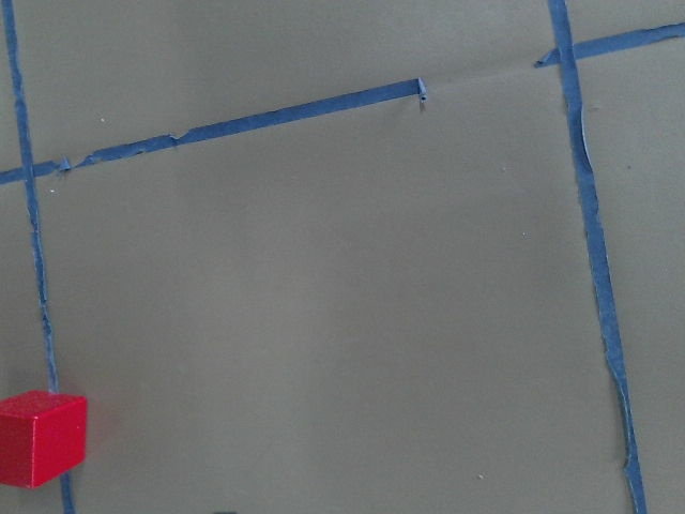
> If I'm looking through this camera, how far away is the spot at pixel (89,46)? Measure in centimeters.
37.6 cm
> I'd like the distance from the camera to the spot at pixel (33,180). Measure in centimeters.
38.5 cm
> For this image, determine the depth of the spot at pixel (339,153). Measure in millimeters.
336 mm
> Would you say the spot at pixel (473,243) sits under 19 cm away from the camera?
no
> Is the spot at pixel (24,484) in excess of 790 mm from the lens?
no
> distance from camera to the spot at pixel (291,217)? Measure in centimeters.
34.3 cm
